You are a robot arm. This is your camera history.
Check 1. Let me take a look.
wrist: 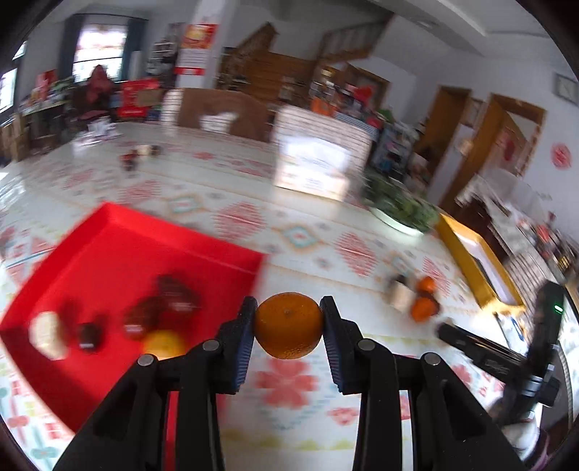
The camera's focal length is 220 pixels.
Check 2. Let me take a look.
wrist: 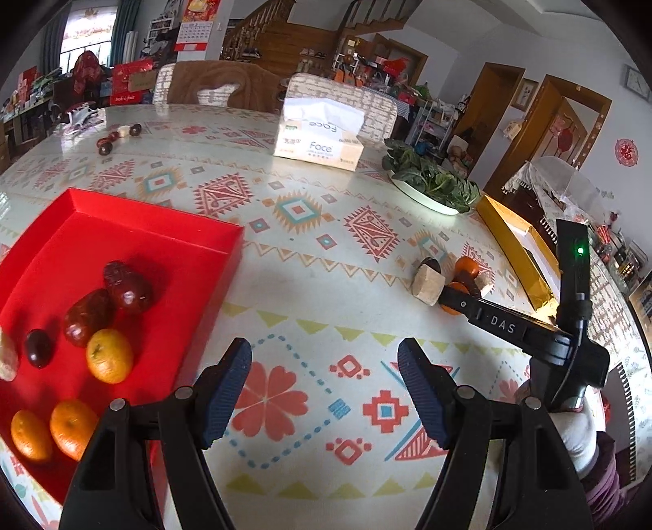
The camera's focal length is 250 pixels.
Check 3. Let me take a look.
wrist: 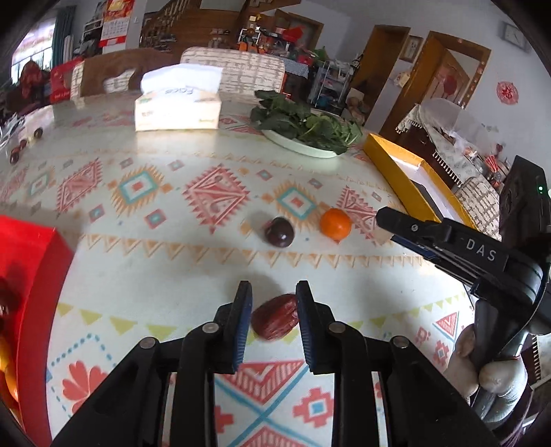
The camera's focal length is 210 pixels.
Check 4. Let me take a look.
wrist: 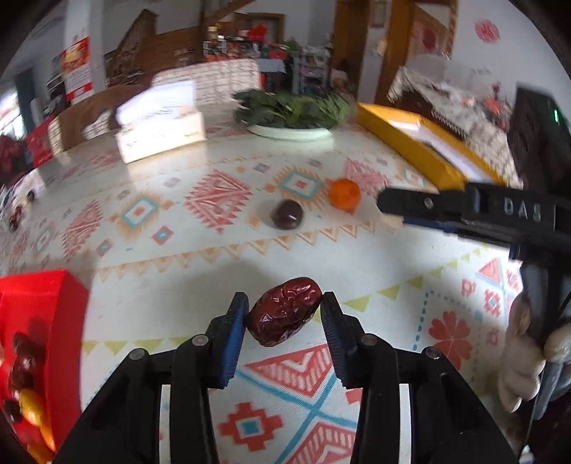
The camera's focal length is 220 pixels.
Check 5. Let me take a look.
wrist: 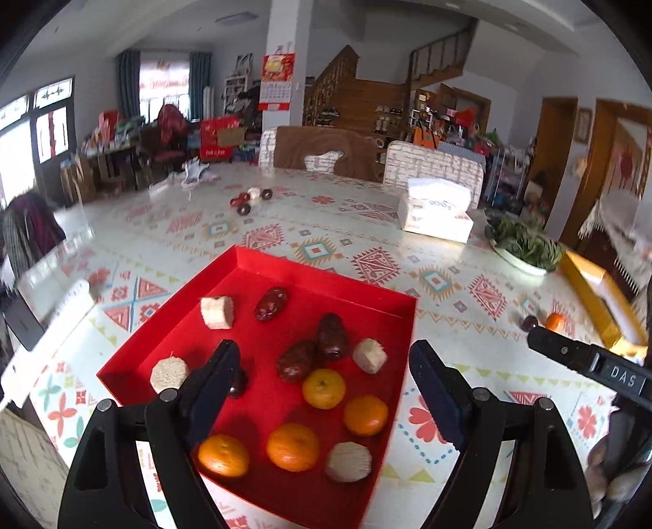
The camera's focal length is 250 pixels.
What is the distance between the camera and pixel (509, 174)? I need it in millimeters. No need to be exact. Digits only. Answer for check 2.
1993
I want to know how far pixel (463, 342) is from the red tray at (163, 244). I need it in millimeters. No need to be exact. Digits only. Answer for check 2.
302
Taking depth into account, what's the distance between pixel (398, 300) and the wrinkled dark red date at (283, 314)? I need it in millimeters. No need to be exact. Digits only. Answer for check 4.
103
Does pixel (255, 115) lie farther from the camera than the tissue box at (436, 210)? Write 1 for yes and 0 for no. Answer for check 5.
1
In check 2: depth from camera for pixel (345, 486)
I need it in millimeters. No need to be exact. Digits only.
114
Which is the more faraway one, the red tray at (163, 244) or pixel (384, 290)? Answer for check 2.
pixel (384, 290)
